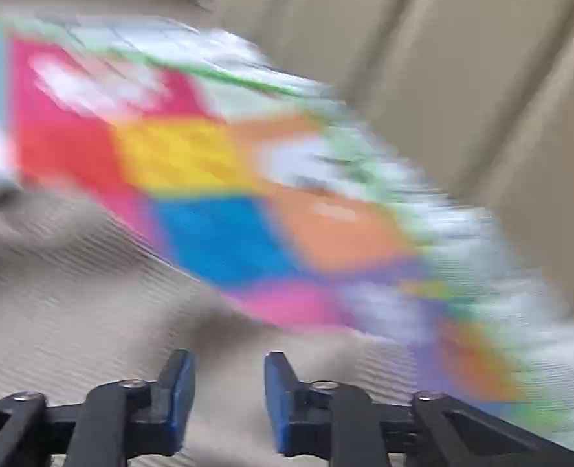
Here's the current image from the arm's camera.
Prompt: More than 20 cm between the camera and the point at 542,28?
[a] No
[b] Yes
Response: b

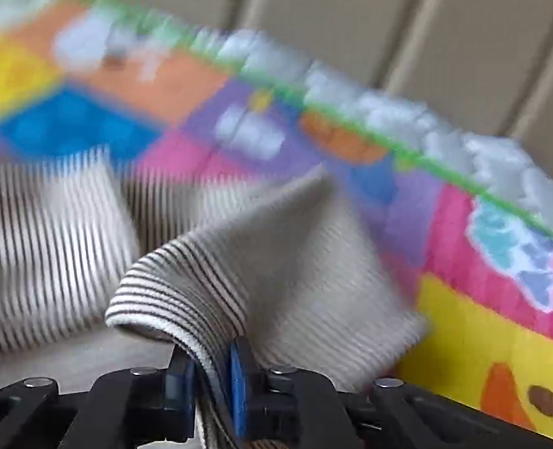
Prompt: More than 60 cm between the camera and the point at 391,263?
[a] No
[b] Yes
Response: a

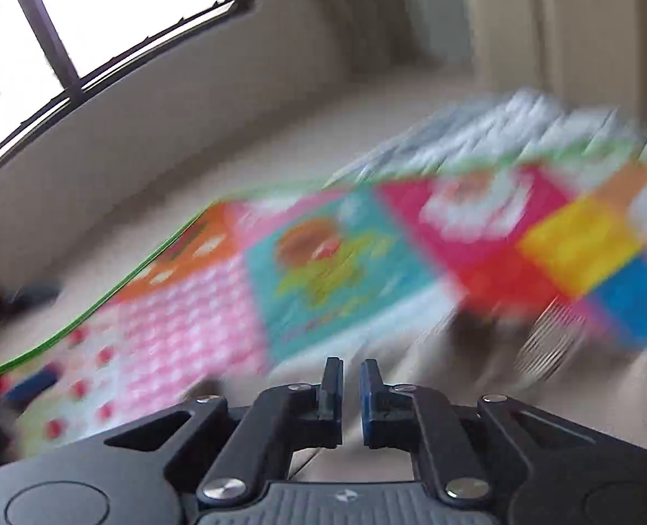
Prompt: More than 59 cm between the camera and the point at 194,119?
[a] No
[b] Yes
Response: b

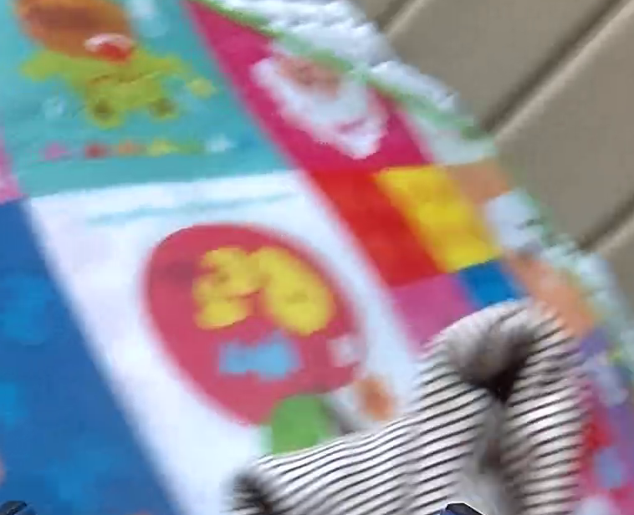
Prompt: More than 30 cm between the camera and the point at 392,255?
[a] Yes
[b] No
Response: a

